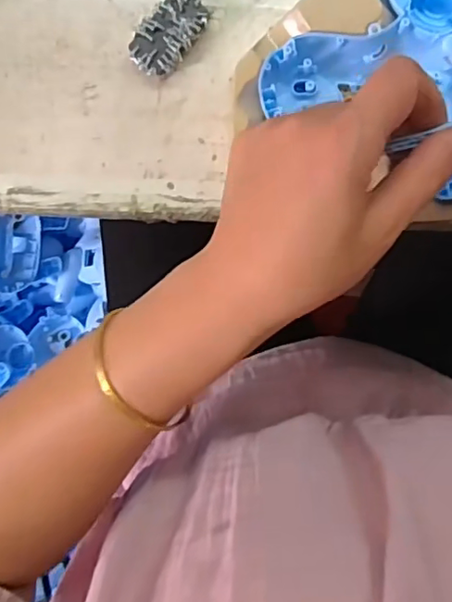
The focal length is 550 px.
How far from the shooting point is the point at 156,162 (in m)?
0.344

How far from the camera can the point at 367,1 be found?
269mm

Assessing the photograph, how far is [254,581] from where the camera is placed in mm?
209

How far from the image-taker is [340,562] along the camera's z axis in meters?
0.217

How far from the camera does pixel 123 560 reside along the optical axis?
0.260m

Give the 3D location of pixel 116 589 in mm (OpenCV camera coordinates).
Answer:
(-41, 105, 248)

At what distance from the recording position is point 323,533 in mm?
229

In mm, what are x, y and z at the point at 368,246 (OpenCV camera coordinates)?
(58, -25, 222)

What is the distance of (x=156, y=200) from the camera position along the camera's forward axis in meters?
0.348

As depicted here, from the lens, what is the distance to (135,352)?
0.836 feet

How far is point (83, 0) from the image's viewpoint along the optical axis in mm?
326

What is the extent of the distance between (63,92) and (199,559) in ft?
0.881

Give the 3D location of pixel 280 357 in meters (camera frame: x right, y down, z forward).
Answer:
(0.043, 0.035, 0.435)
